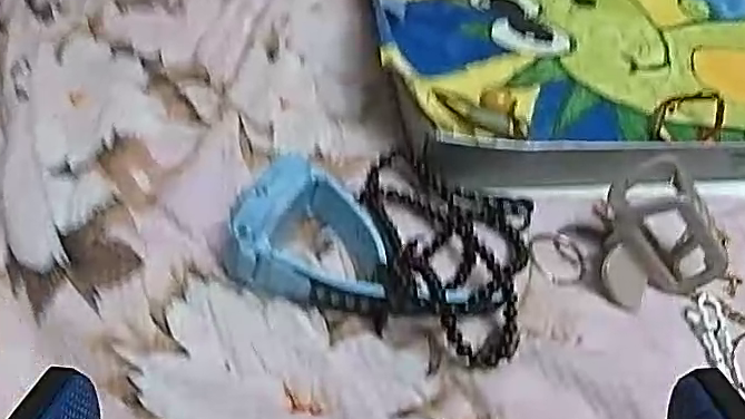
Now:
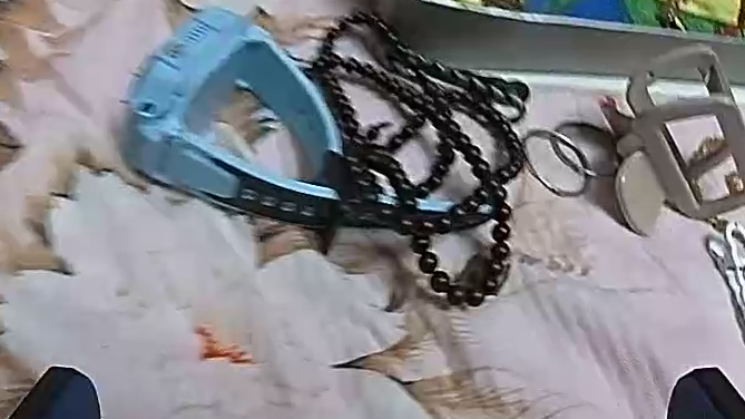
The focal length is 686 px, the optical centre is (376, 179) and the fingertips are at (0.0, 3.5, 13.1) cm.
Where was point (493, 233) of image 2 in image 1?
[504, 314]
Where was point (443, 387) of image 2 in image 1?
out of view
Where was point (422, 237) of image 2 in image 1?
[450, 320]
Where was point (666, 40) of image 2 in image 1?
[643, 152]
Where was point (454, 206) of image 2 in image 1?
[473, 296]
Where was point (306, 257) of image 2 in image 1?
[365, 339]
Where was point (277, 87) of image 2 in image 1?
[337, 213]
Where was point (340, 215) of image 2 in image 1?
[388, 306]
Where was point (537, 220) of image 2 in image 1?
[541, 303]
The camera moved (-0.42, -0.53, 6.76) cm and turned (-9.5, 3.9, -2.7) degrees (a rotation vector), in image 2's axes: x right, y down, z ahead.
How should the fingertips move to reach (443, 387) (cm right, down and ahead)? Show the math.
Match in image 1: out of view, so can't triangulate
Depth ~ 17.4 cm
Right of the camera ~ 1.8 cm
Down from the camera ~ 5.4 cm
Offset = (right, down, depth) - fingertips = (1.8, 5.4, 17.4) - (0.0, 3.5, 13.1) = (1.8, 1.9, 4.3) cm
Would closing now pinch that exact spot? no
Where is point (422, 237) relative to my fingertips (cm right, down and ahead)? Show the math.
Match in image 1: (450, 320)
Lens distortion: too large to triangulate
Depth ~ 19.1 cm
Right of the camera = (x - centre x) * depth / focal length = (422 - 376) * 19.1 / 686 = 1.3 cm
Down from the camera = (y - centre y) * depth / focal length = (237 - 179) * 19.1 / 686 = 1.6 cm
Offset = (right, down, depth) - fingertips = (1.3, 1.6, 19.1) - (0.0, 3.5, 13.1) = (1.3, -1.9, 6.0) cm
Would closing now pinch that exact spot? no
